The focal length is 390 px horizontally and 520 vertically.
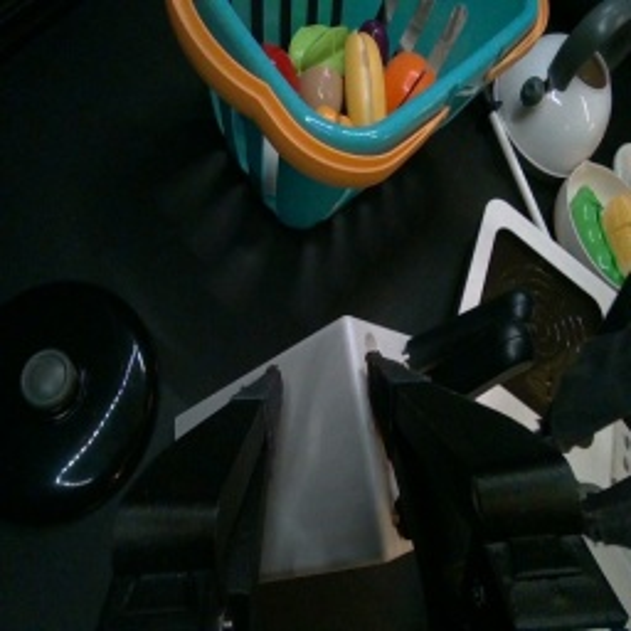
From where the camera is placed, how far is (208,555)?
69 mm

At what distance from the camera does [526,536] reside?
0.233 feet
